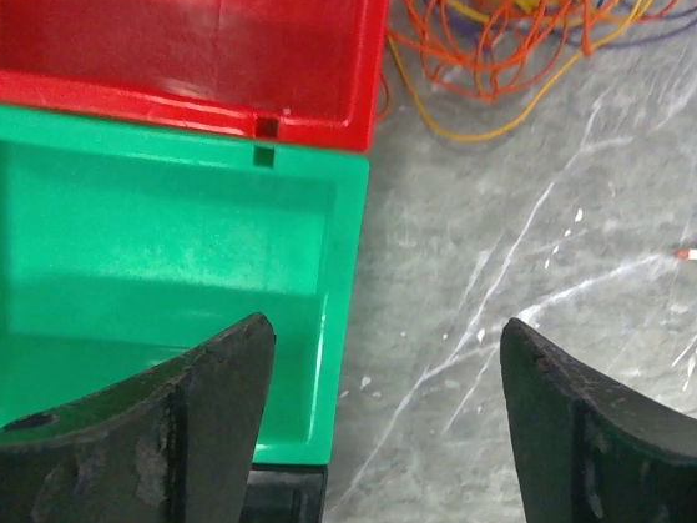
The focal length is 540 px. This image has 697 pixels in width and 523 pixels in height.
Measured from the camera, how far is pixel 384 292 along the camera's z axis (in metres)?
0.28

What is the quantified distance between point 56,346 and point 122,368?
0.04 metres

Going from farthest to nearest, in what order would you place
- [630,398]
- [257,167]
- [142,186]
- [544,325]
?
[544,325] > [142,186] > [257,167] > [630,398]

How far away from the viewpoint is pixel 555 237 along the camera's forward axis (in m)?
0.28

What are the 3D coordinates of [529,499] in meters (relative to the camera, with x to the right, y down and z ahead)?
(0.038, 0.050, 0.109)

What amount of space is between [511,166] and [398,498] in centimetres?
19.9

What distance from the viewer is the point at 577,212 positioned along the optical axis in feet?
0.90

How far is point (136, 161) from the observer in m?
0.26

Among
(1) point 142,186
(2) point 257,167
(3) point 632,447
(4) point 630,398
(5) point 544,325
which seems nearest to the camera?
(3) point 632,447

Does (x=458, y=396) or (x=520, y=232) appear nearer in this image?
(x=520, y=232)

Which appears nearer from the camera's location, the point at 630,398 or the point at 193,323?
the point at 630,398

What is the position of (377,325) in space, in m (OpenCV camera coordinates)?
(0.016, 0.033, 0.285)

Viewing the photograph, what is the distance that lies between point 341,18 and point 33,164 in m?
0.15

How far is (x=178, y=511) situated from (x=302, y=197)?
0.19 metres

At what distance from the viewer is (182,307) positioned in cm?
27.6

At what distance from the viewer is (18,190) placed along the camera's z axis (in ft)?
0.85

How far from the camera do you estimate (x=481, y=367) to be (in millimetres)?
294

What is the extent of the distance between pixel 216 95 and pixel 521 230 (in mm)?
164

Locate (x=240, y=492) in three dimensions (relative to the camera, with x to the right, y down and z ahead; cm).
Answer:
(-2.4, 5.1, 12.2)

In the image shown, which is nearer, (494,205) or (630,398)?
(630,398)

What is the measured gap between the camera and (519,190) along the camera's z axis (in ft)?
0.89

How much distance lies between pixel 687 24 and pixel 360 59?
0.19m

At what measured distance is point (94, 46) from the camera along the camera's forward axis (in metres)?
0.24
